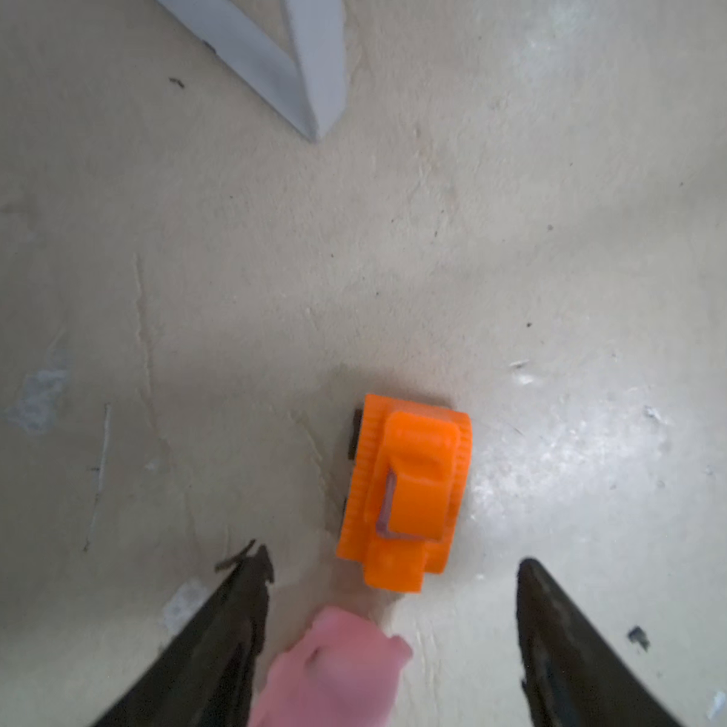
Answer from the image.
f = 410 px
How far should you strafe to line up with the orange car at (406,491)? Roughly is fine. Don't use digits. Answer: Right four millimetres
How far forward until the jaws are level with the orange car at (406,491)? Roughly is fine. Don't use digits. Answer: Six millimetres
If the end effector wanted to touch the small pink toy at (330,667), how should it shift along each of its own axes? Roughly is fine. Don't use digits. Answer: Left fourteen millimetres; down twenty-one millimetres; back five millimetres
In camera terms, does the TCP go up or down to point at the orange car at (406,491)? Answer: Up
